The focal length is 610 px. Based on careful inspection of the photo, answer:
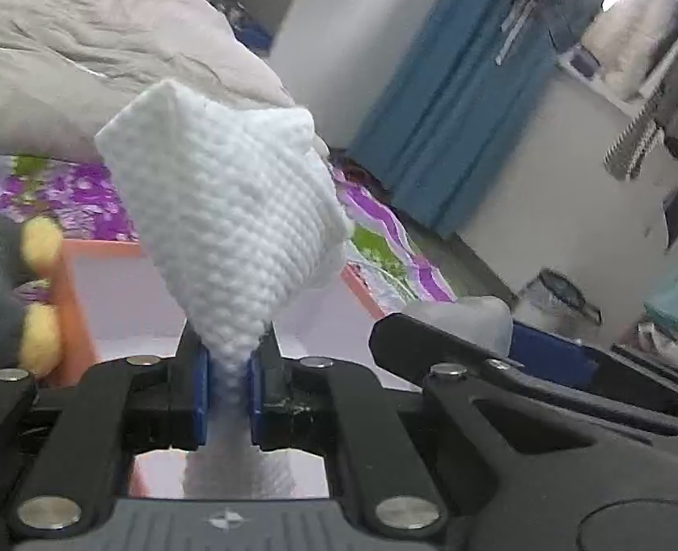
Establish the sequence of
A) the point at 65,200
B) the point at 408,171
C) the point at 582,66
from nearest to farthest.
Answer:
the point at 65,200 < the point at 582,66 < the point at 408,171

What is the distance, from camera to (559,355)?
22.6 centimetres

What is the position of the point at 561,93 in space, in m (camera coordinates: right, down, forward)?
(0.918, -0.693, 2.256)

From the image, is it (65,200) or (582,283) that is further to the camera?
(582,283)

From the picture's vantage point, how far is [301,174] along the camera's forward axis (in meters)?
0.137

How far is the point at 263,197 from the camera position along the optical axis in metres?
0.127

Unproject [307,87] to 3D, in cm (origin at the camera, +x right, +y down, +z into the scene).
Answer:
(-11.3, -71.9, 225.6)

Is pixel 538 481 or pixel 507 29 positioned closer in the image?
pixel 538 481

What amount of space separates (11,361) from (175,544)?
39.9 cm

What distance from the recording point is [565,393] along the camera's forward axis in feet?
0.507

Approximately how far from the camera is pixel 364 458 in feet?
0.252

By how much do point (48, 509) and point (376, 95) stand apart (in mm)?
2644

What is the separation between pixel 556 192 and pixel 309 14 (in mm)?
1195

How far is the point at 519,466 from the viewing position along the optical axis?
0.241ft

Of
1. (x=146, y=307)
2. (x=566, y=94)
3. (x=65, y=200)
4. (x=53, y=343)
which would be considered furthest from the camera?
(x=566, y=94)

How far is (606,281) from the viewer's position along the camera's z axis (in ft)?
7.308

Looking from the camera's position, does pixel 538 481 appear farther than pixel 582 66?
No

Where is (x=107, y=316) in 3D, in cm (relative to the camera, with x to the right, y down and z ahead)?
(-21.0, 4.1, 52.8)

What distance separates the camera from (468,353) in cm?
18.4

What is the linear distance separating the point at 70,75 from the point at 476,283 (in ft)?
6.671

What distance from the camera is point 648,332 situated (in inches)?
65.61

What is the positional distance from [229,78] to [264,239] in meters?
1.074

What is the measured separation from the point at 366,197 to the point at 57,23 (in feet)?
2.062
